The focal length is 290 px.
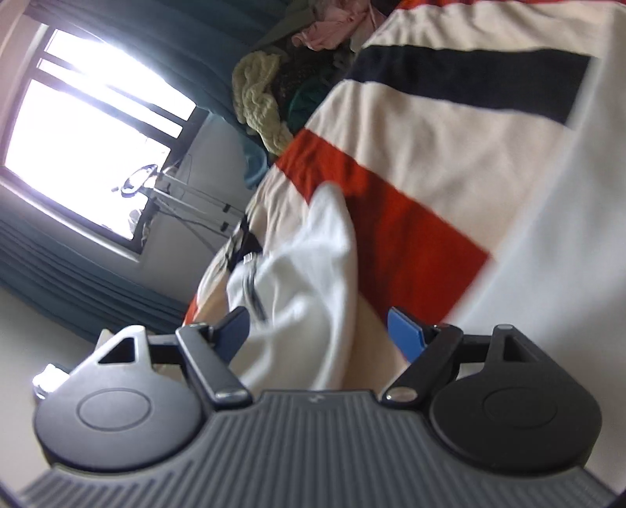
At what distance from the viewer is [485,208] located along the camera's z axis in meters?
0.181

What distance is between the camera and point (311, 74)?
1.035 m

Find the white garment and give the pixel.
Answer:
(308, 285)

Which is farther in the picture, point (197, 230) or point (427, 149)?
point (197, 230)

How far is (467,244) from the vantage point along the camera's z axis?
0.602ft

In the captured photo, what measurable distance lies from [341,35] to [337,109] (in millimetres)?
783

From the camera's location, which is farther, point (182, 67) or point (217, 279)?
point (182, 67)

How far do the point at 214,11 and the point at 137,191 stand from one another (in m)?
1.054

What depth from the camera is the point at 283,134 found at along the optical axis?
3.759 ft

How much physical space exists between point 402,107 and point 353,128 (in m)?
0.085

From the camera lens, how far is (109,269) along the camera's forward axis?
162.0 centimetres

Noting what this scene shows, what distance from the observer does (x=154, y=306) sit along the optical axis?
5.695ft

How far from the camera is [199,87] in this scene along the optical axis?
49.52 inches

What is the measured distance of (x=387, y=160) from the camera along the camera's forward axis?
11.67 inches

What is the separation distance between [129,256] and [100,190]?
0.505m

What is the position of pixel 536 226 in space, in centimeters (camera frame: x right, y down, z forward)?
(13.1, -1.3, 14.1)

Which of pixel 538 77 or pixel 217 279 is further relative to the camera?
pixel 217 279

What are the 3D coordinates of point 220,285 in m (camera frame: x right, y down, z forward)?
(-0.187, 0.071, 0.527)

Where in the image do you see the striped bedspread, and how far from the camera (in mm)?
(438,148), 246 mm
